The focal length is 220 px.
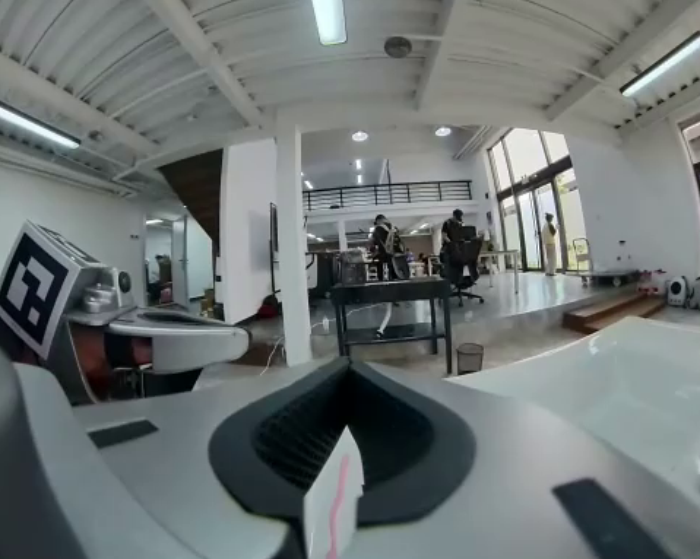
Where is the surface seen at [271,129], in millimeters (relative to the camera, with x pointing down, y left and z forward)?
(-1617, 879, 1990)

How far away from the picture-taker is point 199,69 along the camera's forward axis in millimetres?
1145

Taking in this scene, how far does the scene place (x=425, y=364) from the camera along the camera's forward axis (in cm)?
202.9

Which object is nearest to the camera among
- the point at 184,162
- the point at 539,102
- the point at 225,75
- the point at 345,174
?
the point at 225,75

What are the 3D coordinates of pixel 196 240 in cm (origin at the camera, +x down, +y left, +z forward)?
(-75.7, 326.5, 409.3)

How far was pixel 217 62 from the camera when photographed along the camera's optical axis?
105.3 cm

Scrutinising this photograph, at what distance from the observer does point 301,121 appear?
6.430 feet

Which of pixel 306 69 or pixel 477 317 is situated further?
pixel 477 317

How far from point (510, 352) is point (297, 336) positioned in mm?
2160

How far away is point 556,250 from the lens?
149.16 inches

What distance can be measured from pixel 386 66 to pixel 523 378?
93.83 inches

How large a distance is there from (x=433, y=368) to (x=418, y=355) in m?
0.305

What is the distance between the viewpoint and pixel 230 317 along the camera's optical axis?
244.9 cm

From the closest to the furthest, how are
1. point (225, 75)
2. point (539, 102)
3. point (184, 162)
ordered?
1. point (225, 75)
2. point (539, 102)
3. point (184, 162)

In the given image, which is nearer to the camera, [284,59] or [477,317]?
[284,59]

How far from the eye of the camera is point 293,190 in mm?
2039

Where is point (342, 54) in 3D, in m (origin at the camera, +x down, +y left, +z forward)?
(-1.864, 0.072, 1.282)

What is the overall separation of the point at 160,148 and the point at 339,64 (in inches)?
100.25

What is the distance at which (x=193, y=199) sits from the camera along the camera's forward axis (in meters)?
3.003

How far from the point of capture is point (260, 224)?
10.252 feet

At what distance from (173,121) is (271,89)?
1.303 m

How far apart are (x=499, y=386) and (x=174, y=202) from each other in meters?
5.530

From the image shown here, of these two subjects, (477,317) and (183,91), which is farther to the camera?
(477,317)
